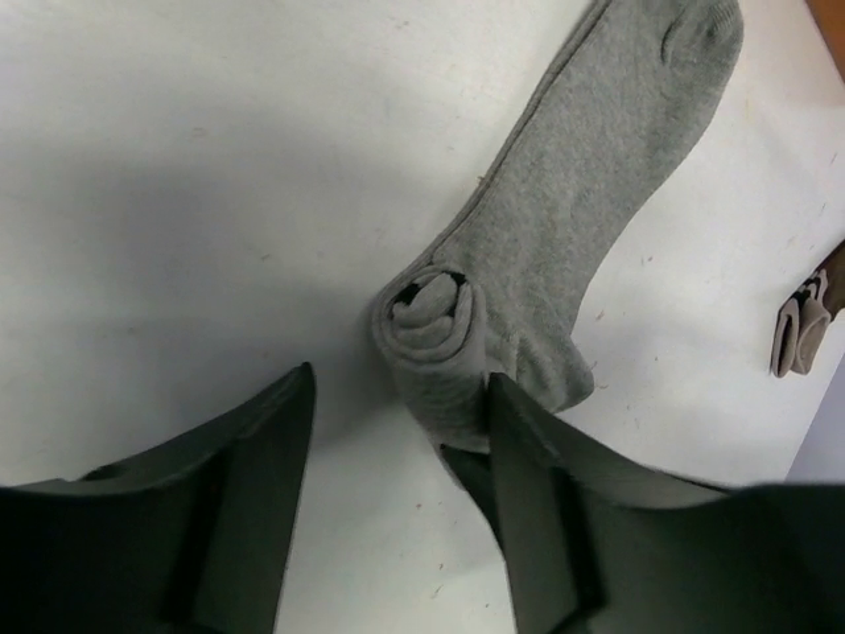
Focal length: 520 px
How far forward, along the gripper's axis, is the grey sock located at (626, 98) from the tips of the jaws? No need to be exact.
5 inches
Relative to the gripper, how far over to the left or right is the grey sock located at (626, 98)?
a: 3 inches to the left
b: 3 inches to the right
b
